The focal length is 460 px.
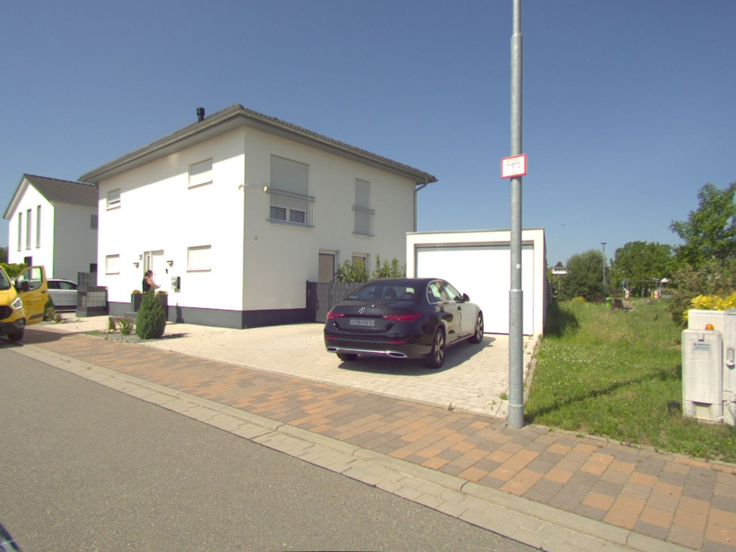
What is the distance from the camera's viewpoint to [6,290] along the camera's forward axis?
1058cm

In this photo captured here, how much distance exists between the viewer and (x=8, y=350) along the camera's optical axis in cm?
961

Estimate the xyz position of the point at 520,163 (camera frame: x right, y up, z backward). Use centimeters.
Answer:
(146, 105, -453)

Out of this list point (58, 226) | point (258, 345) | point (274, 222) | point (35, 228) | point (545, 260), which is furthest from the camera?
point (35, 228)

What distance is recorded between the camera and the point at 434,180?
770 inches

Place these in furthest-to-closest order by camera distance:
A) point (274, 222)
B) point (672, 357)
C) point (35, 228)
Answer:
point (35, 228)
point (274, 222)
point (672, 357)

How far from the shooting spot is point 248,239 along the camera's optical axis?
12830mm

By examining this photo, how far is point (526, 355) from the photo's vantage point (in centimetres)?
840

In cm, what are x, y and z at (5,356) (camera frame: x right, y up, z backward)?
(-730, -159, -873)

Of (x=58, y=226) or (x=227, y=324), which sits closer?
(x=227, y=324)

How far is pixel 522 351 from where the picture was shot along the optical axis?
28.7 ft

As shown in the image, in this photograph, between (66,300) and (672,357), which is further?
(66,300)

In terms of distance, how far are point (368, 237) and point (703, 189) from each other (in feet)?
33.8

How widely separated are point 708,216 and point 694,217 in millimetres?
333

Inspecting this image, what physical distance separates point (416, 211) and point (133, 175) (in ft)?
37.4

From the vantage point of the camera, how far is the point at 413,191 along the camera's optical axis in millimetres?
19599

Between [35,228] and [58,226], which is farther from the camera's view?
[35,228]

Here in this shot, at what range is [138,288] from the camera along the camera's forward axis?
45.7 feet

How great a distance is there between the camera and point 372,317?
6.96 m

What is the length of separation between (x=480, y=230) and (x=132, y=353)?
27.3 ft

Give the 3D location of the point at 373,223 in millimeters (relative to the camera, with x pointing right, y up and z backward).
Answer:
(205, 1937, -17462)

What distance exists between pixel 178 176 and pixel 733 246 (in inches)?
675

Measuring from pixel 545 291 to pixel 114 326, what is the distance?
11.6 metres
